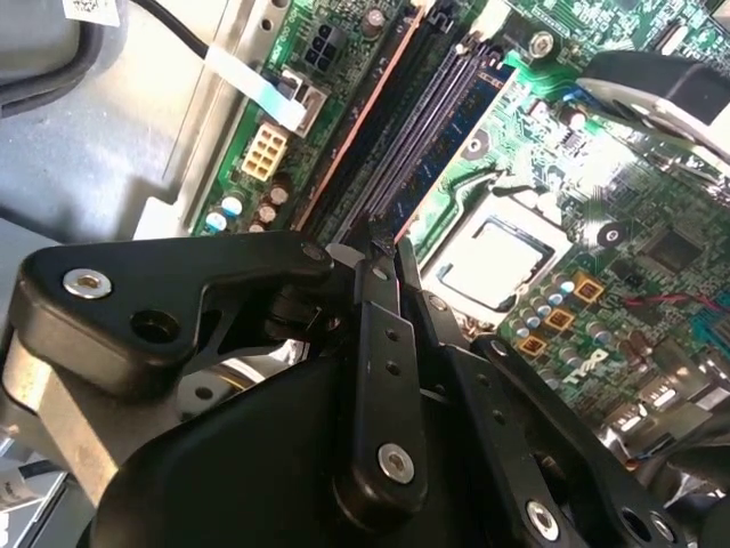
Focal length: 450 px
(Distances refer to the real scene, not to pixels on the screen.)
Input: Quick check: how far is pixel x=192, y=321 from pixel x=321, y=143? Tell me briefly.
Output: roughly 4 inches
Input: Determine whether pixel x=605, y=309 is located at a distance greater than 5 inches from the camera.
Output: Yes
Input: From where this photo was taken, how far away is pixel x=192, y=321? Tell me briefly.
Output: Around 3 inches.
Input: Judging by depth only, is pixel x=289, y=37 nearer to the viewer than pixel x=177, y=218?
Output: Yes
